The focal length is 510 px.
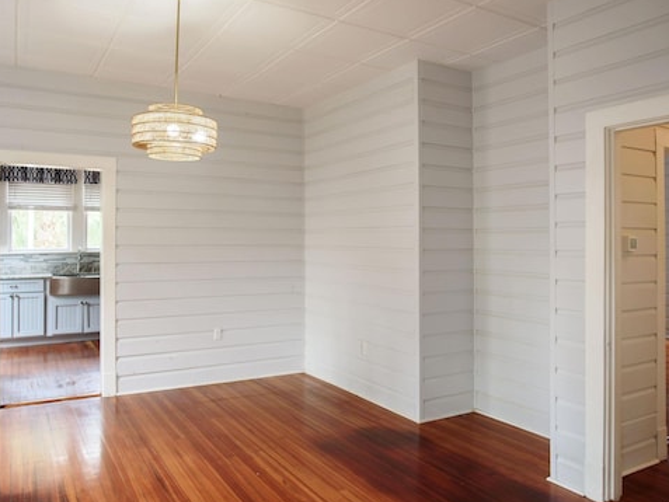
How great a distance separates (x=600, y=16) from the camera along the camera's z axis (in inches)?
119

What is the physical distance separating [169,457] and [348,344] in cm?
217

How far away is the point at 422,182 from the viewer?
4273mm

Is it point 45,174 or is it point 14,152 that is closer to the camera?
point 14,152

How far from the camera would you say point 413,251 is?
432cm

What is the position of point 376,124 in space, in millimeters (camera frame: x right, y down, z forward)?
(385, -1180, 4741)

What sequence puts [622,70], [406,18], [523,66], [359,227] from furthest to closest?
[359,227] > [523,66] > [406,18] > [622,70]

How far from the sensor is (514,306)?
167 inches

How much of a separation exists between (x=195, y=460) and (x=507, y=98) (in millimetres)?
3668

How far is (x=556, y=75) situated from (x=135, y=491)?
11.9 feet

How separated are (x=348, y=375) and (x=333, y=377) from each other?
0.29m

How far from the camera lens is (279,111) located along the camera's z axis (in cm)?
568

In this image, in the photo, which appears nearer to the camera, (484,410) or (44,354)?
(484,410)

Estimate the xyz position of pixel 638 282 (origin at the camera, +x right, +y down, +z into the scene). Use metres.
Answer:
(1.89, 0.19, 3.32)

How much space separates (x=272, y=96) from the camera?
17.4 ft

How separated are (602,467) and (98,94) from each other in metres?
4.93

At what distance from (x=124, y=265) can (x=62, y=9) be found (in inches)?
94.0

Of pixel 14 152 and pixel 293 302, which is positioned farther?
pixel 293 302

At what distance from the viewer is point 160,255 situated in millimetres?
5021

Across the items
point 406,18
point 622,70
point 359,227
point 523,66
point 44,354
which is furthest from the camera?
point 44,354

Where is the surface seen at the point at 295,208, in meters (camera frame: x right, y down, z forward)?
(-0.46, -0.49, 5.82)

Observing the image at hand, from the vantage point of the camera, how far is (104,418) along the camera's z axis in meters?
4.21

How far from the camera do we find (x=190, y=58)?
4184mm
